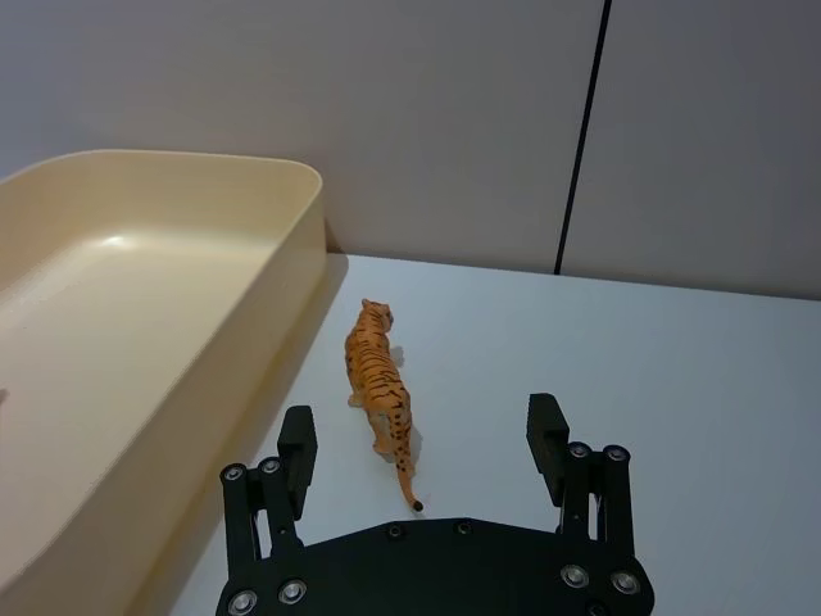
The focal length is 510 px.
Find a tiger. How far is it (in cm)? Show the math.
Location: (379, 386)
Opposite edges: (362, 408), (410, 403)
Span in pixels = √((410 - 362)² + (408 - 403)²) = 48 px
True span ≈ 2.4 cm
Depth = focal length × true span / span in pixels = 510 × 2.4 / 48 = 25.5 cm
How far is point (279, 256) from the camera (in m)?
0.302
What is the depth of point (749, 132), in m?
0.315
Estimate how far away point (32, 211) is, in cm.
39.7
